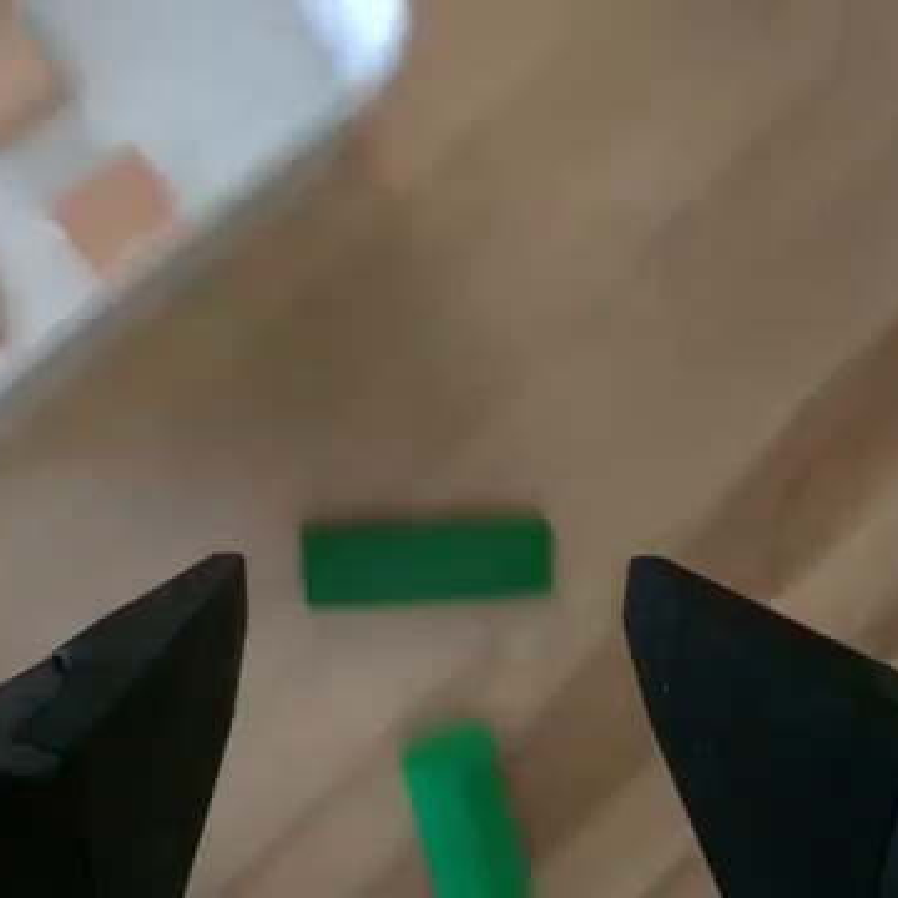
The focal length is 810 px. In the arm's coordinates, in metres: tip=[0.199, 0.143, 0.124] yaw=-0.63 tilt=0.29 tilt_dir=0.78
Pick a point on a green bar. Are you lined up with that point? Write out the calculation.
Green bar: pixel (425, 560)
Where the gripper would land: (390, 491)
Gap right in the image ≈ 0.010 m
Gap up in the image ≈ -0.019 m
Image right, in the arm's axes = (cos(yaw), sin(yaw)) = (cos(-0.63), sin(-0.63)) = (0.808, -0.589)
Image up, in the arm's axes = (-sin(yaw), cos(yaw)) = (0.589, 0.808)
Move = gap right · image right + gap up · image up = 0.010 · (0.808, -0.589) + (-0.019) · (0.589, 0.808) = (-0.003, -0.021) m
Goal = tip + move = (0.199, 0.143) + (-0.003, -0.021) = (0.196, 0.122) m
Length of the move = √((-0.003)² + (-0.021)²) = 0.021 m
Lined up (within 0.02 m)? 0.021 ≥ 0.02, so no
